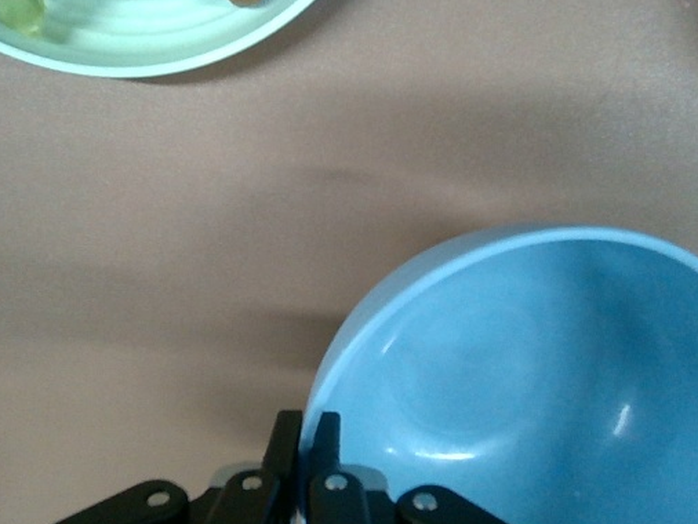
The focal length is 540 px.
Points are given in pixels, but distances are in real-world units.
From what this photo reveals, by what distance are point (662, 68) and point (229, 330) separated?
0.202 metres

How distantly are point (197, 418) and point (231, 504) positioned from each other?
0.152m

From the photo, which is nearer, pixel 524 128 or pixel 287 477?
pixel 287 477

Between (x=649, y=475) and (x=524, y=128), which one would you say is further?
(x=524, y=128)

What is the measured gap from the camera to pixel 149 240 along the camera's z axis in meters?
0.222

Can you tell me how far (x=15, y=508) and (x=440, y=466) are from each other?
22.5 centimetres

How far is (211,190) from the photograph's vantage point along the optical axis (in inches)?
8.46

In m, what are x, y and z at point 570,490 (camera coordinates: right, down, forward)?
(0.077, 0.079, 0.186)

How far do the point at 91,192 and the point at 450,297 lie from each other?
5.85 inches

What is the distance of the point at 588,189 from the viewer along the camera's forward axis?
21.4 centimetres

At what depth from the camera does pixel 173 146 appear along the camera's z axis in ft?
0.686

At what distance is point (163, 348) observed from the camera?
239 mm

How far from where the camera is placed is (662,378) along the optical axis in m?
0.173

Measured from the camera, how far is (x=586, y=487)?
7.23 inches

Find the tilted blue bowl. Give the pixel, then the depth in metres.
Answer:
(557,393), 0.193 metres

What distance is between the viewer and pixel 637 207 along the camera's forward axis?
217mm

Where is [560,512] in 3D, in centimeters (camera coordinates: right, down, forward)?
(7.3, 8.6, 18.4)

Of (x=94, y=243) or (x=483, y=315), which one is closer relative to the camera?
(x=483, y=315)
